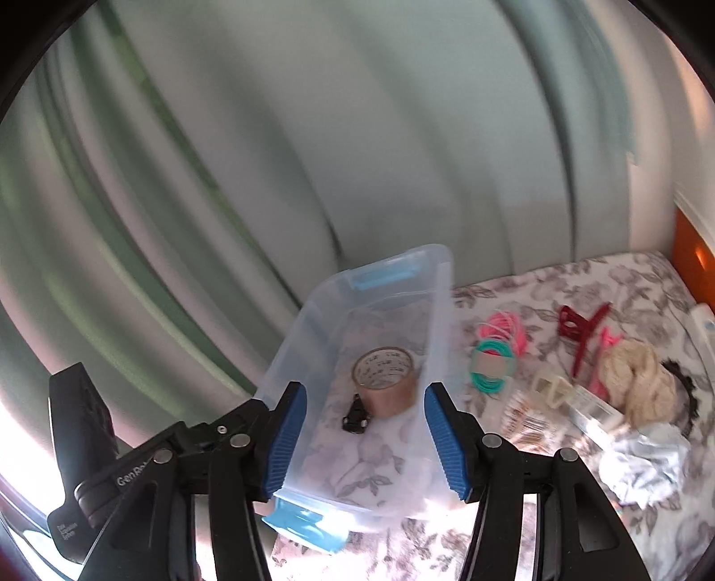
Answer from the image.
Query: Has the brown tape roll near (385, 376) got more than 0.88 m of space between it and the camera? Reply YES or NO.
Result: NO
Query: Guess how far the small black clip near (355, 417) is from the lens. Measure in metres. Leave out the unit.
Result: 0.371
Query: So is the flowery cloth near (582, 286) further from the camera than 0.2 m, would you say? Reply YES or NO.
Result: YES
